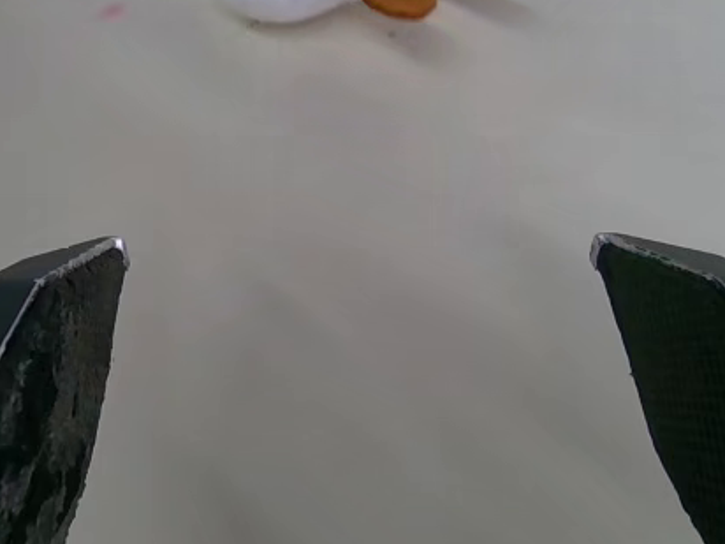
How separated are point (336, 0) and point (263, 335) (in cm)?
11.9

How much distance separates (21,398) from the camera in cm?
6.4

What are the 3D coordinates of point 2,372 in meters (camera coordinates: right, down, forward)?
(-0.033, 0.009, 0.061)

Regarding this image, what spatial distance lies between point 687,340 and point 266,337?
8.0 centimetres

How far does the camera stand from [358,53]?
0.206 metres

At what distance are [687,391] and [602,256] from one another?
24mm

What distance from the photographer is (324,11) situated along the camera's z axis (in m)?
0.211

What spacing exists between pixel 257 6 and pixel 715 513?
0.177 metres

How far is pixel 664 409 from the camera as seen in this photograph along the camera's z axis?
8.9cm

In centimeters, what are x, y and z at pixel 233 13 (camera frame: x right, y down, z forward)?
(-4.2, -8.4, 21.5)

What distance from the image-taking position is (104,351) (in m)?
0.089

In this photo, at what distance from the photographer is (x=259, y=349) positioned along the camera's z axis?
5.36 inches

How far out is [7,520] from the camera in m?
0.061

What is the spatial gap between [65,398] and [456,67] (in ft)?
0.524

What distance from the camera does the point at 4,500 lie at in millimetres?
61

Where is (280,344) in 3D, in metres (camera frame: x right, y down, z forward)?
(-0.017, 0.014, 0.139)

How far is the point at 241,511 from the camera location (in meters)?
0.105

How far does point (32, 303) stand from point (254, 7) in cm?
16.0
